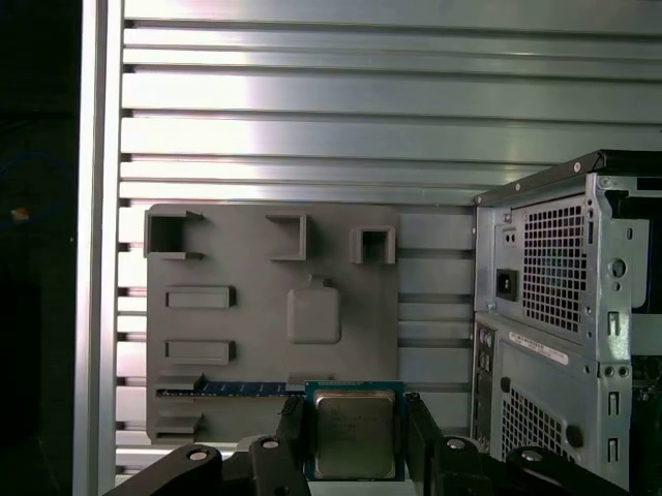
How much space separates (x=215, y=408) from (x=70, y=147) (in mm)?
1168

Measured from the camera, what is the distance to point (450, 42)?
0.364m

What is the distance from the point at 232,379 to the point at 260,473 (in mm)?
279

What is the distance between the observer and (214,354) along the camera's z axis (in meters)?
0.344

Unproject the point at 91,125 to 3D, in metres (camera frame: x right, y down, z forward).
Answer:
(-0.213, -0.113, 0.359)

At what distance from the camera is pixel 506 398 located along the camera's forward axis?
288 mm

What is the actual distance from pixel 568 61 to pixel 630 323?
0.279 metres

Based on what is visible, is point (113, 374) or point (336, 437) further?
point (113, 374)

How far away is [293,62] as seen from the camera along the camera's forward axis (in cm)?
36.3

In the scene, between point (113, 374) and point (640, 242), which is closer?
point (640, 242)

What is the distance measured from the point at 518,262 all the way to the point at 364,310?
0.130 metres

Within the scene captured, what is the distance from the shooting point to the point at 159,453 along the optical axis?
0.358 m

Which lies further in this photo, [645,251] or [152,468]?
[645,251]

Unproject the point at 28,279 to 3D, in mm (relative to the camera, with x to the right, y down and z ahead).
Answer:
(-897, 79, 1198)

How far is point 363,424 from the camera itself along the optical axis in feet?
0.477

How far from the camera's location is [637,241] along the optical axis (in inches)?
7.64

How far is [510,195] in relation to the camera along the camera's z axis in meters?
0.289
